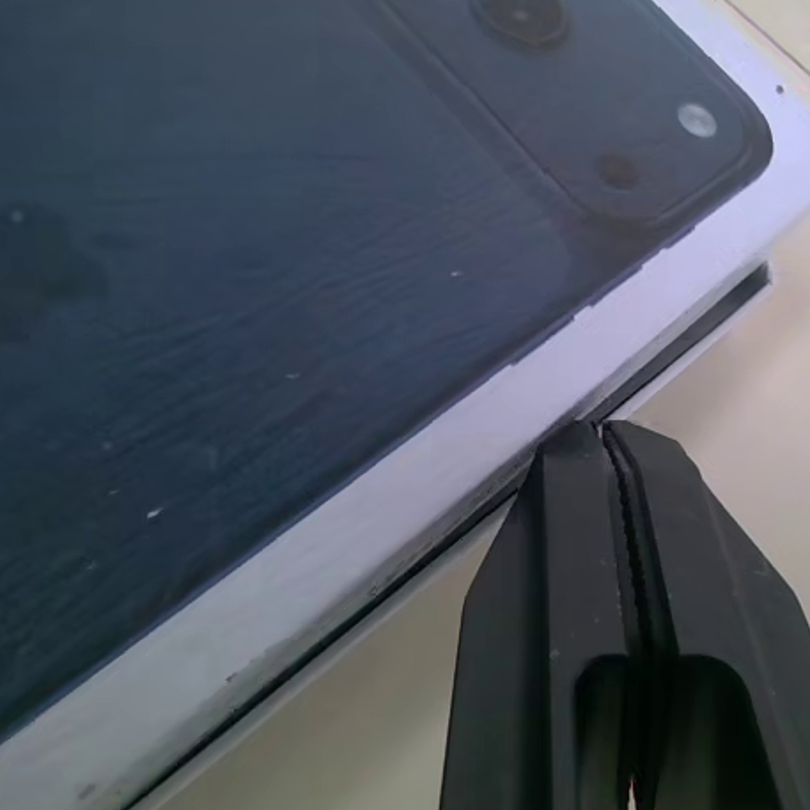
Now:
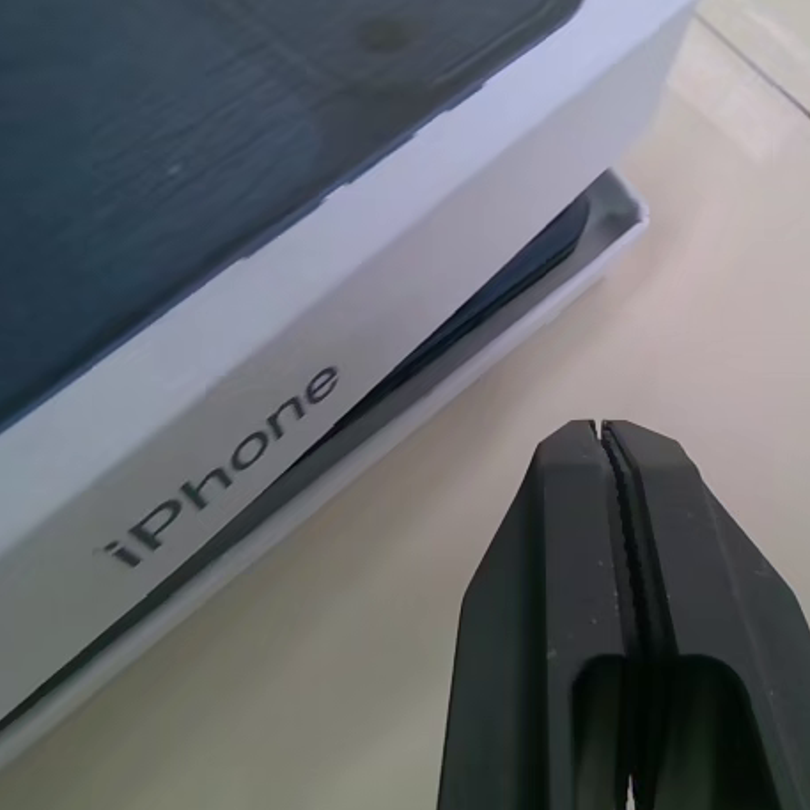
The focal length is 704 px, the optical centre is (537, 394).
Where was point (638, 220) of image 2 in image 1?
[767, 281]
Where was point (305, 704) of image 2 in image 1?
hidden
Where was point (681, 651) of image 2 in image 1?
on the gripper
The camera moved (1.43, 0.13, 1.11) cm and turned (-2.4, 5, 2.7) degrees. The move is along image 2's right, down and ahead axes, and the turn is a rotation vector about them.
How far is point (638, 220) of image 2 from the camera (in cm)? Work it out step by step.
Same point in image 1: (767, 281)
Lens distortion: small
Without the rotation = (767, 281) rotated by (2.4, -5, -2.7) degrees = (696, 244)
Parallax in x = 696 - 638 = 58 px
Pixels from centre = 696 - 537 = 159 px
Depth = (focal length × move right - pixels from centre × move ahead) / parallax = (704 × 1.43 - 159 × 1.11) / 58 = (1006.72 - 176.49) / 58 = 830.23 / 58 = 14.3 cm
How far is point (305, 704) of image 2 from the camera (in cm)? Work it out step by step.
Same point in image 1: hidden, so can't triangulate
Depth ≈ 10.5 cm
